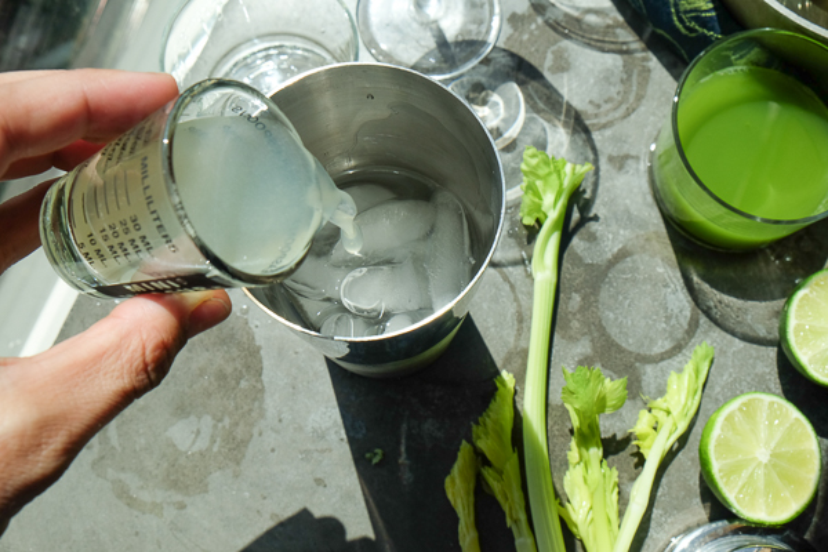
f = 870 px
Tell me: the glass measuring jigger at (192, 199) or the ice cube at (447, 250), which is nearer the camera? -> glass measuring jigger
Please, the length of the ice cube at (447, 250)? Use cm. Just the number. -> 3.6
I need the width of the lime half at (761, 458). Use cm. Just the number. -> 4.3
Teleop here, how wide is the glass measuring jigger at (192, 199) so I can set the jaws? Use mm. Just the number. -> 44
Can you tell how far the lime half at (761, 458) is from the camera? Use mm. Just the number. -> 285
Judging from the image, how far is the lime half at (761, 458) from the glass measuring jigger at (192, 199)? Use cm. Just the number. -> 20.2
